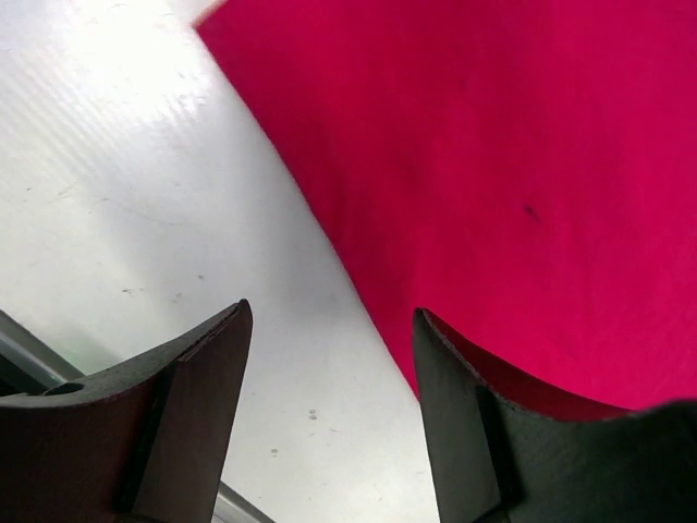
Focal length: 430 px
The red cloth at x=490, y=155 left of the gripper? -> No.
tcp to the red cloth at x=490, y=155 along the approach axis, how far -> 87 mm.
